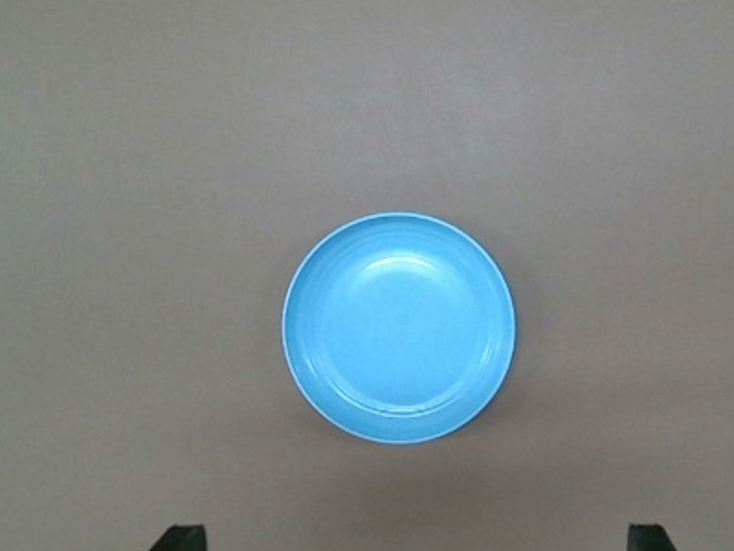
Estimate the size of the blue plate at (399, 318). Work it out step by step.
Real size ~ 19.6 cm
Edge pixels: (283, 327), (514, 327)
Size in the image = 514 - 283 = 231 px
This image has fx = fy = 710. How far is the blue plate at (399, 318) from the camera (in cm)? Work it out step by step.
Depth = focal length * real size / size in the image = 710 * 19.6 / 231 = 60.2 cm
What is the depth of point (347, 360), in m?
0.622
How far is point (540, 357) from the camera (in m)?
0.630
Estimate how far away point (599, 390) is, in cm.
63.2
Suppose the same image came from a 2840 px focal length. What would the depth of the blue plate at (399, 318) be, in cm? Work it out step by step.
Depth = focal length * real size / size in the image = 2840 * 19.6 / 231 = 241.0 cm
